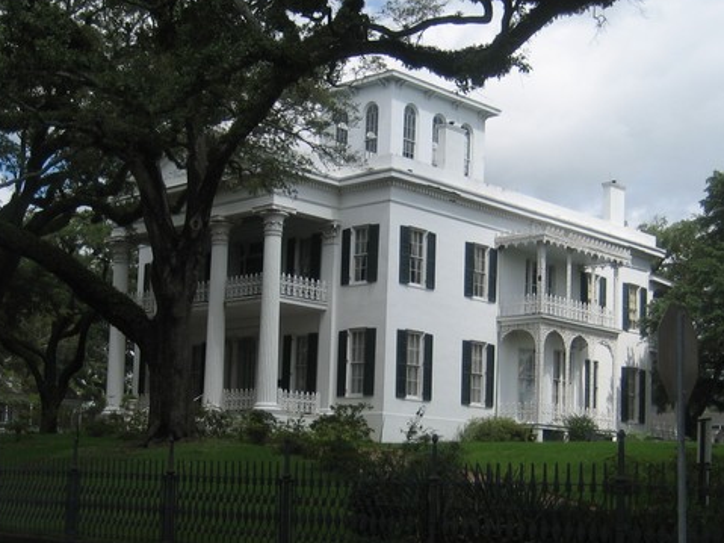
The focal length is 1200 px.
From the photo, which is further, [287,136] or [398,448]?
[287,136]

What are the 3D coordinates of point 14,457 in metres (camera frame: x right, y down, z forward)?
(-8.05, 4.31, 27.77)

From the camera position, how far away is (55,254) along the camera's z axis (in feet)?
97.7

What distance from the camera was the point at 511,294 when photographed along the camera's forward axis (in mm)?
41276

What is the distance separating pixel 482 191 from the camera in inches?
1591

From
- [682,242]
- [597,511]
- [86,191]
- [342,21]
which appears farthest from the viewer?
[682,242]

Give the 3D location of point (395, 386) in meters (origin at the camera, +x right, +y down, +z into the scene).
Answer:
(1.03, 3.55, 36.85)

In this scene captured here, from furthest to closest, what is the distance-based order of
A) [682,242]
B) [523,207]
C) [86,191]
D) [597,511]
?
[682,242], [523,207], [86,191], [597,511]

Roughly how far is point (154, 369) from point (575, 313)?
1811 cm

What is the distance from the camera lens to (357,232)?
38.4 meters

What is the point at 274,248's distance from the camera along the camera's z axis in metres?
37.2

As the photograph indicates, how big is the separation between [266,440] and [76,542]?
13.5 m

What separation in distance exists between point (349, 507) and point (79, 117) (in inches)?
479

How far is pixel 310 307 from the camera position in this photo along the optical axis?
126 feet

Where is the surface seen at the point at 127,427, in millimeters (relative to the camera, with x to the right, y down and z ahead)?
(-6876, 4574, 35176)

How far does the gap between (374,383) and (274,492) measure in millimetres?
22024

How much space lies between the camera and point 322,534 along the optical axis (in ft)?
46.9

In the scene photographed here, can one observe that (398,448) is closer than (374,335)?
Yes

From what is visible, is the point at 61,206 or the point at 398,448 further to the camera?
the point at 61,206

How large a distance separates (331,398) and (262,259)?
5787 millimetres

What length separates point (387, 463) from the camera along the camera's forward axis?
1495cm

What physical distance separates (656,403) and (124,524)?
3363 centimetres

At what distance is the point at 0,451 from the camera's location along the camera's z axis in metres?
29.5
